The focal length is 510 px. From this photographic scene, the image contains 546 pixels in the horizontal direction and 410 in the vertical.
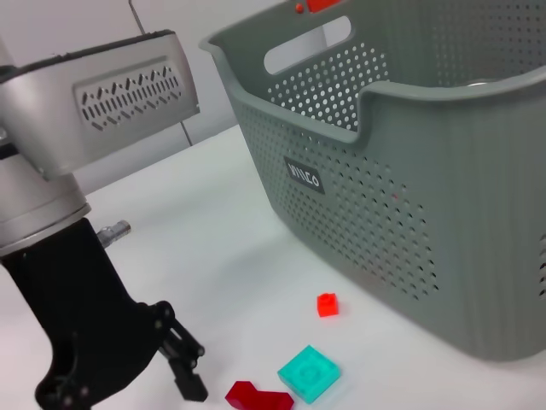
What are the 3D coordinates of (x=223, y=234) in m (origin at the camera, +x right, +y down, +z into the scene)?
(-0.059, 0.029, 0.558)

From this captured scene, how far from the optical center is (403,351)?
1.190 ft

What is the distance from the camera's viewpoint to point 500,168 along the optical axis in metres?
0.240

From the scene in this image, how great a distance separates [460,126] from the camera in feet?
0.762

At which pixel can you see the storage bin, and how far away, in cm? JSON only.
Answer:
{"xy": [410, 197], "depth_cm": 28.8}

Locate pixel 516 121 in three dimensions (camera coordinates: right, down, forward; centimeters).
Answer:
(10.3, -3.7, 22.5)

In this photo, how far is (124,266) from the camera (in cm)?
56.7

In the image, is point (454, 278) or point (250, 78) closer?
point (454, 278)

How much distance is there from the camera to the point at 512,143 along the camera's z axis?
232 millimetres

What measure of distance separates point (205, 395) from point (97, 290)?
0.393 feet

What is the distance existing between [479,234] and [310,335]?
6.98 inches

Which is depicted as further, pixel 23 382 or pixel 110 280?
pixel 23 382

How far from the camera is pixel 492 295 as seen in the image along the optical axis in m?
0.289

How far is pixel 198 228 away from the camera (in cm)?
58.6

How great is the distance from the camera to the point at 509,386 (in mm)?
319

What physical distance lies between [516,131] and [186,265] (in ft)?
1.227

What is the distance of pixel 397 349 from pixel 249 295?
14.8cm

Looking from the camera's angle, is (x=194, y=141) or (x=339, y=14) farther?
(x=194, y=141)
